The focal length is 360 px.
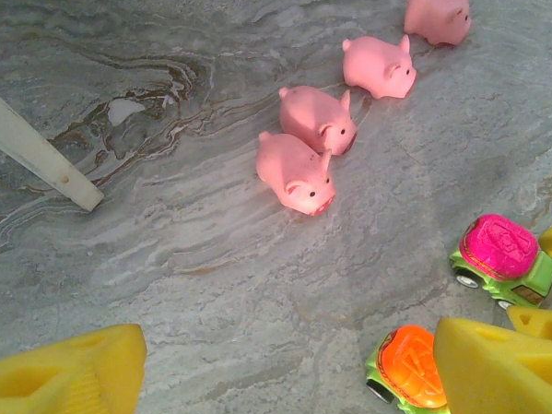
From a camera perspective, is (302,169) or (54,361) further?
(302,169)

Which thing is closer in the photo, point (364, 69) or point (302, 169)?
point (302, 169)

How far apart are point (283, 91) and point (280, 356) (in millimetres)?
139

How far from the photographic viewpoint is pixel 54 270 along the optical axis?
184 mm

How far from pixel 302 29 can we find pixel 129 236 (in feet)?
0.591

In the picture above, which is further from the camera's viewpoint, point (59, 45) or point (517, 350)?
point (59, 45)

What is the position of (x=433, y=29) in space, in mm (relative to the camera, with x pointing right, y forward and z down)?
(106, 239, -120)

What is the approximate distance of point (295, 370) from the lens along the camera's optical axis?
0.558 ft

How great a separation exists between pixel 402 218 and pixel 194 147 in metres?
0.126

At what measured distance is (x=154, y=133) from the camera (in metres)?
0.216

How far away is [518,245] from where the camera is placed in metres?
0.161

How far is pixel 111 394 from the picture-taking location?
0.078 m

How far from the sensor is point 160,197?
20.1 cm

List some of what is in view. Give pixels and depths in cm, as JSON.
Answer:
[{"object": "orange-topped truck", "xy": [408, 368], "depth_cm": 13.9}, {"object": "white bar", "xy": [38, 152], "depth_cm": 14.4}]

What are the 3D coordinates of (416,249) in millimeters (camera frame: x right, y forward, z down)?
(76, 195, 23)

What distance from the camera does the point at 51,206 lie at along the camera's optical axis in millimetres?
197

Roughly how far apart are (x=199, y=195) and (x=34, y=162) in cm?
7.9

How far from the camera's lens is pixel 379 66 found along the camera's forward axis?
0.696 ft
